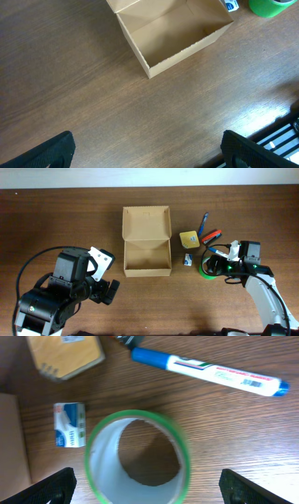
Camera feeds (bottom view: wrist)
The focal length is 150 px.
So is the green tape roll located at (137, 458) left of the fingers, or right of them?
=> left
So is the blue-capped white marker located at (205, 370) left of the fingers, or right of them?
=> right
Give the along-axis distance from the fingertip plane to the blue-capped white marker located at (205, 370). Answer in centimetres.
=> 6.9 centimetres
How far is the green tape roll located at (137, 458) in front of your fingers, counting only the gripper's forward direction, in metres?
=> 0.065 metres
